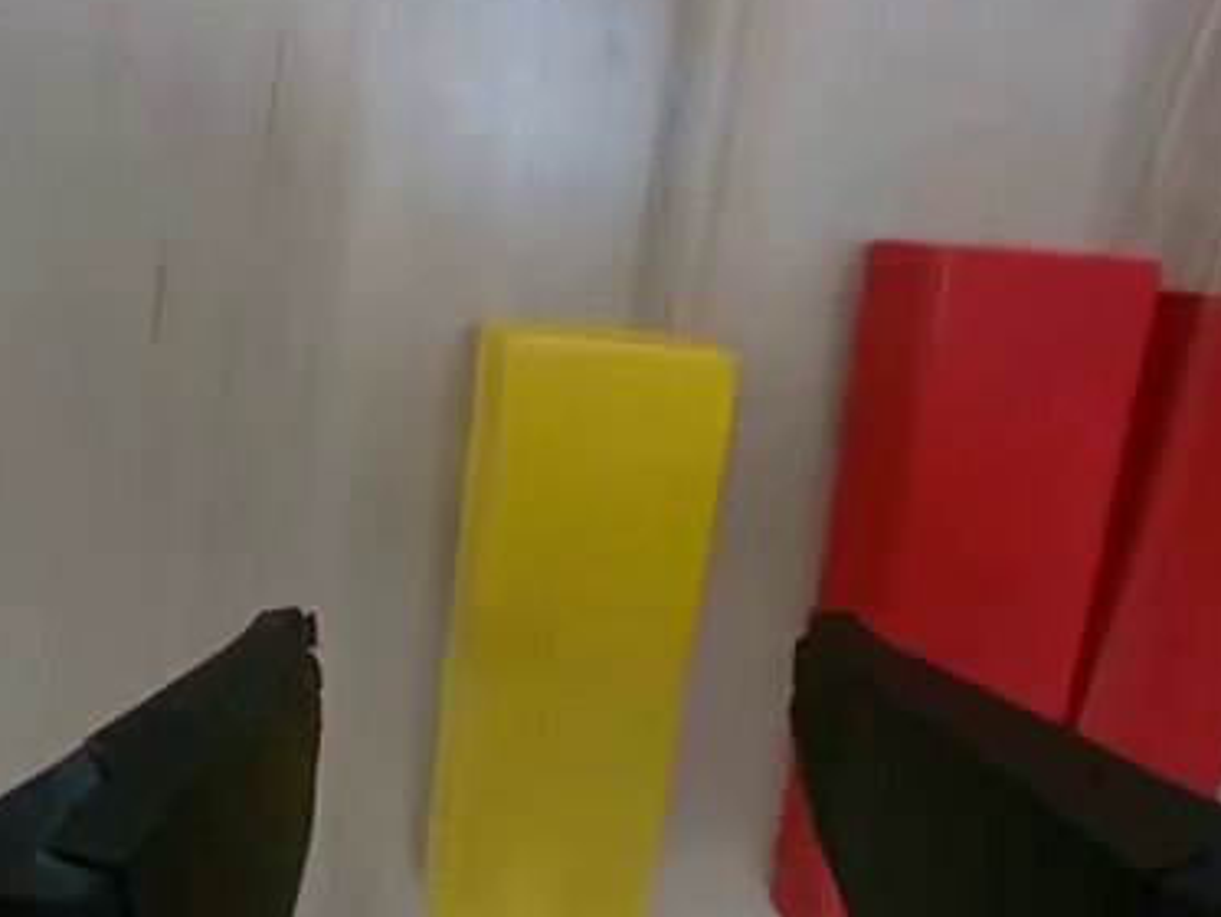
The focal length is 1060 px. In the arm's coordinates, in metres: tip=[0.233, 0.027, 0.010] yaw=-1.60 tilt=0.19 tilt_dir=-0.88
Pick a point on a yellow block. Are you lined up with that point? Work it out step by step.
Yellow block: at (577, 643)
Where the gripper would land: (550, 637)
Error right in the image ≈ 0.003 m
Error up in the image ≈ -0.001 m
Image right, in the arm's axes = (cos(yaw), sin(yaw)) = (cos(-1.60), sin(-1.60)) = (-0.029, -1.000)
Image up, in the arm's axes = (-sin(yaw), cos(yaw)) = (1.000, -0.029)
Move = error right × image right + error up × image up = 0.003 × (-0.029, -1.000) + (-0.001) × (1.000, -0.029) = (-0.001, -0.003) m
New position = tip + move = (0.233, 0.027) + (-0.001, -0.003) = (0.232, 0.024) m
Length of the move = √((-0.001)² + (-0.003)²) = 0.003 m
Lined up (within 0.02 m)? 0.003 < 0.02, so yes
